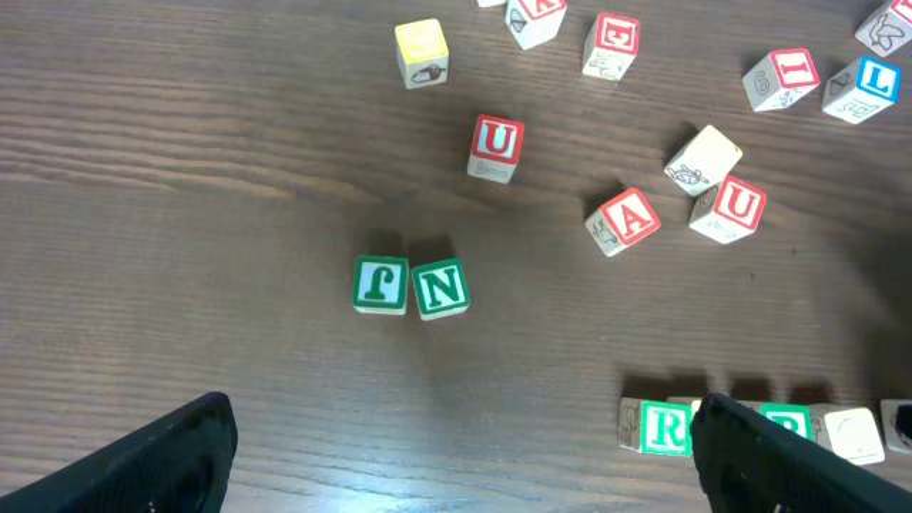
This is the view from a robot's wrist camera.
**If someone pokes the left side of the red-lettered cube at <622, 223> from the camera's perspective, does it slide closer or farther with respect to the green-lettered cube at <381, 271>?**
farther

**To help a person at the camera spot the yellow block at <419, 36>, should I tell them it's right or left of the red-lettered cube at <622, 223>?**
left

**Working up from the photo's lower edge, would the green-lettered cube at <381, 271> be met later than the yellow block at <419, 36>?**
no

